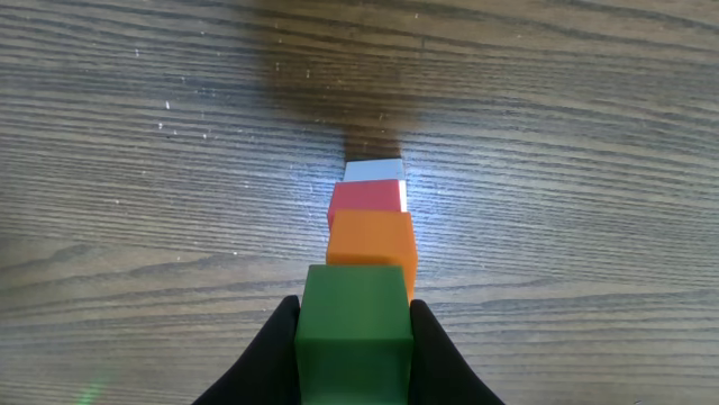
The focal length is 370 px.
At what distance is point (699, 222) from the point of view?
0.593 feet

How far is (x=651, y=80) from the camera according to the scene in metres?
0.153

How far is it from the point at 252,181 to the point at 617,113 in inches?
6.64

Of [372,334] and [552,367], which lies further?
[552,367]

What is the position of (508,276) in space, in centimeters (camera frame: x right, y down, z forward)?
(8.2, 3.8, 19.9)

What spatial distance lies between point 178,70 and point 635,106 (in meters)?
0.198

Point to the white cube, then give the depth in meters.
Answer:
(373, 172), 0.161 meters

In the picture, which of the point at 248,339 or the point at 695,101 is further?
the point at 248,339

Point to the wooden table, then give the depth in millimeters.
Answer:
(136, 169), 180 millimeters

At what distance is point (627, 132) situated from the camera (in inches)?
6.40

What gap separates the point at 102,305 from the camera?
0.222 meters

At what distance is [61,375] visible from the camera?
0.254m

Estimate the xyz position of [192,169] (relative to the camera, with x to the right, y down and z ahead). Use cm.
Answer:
(-8.1, -1.8, 17.9)

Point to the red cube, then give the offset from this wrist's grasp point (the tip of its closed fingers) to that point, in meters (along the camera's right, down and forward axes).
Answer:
(365, 199), offset (0.003, -0.033, 0.035)

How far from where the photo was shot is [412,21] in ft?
0.480

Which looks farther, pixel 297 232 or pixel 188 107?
pixel 297 232

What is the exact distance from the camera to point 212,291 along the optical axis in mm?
214

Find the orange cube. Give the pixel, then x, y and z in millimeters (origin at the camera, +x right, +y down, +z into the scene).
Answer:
(373, 241), at (5, 10, 108)

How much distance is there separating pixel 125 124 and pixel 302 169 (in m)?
0.085

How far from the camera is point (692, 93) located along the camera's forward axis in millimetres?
155

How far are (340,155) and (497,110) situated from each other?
2.85 inches
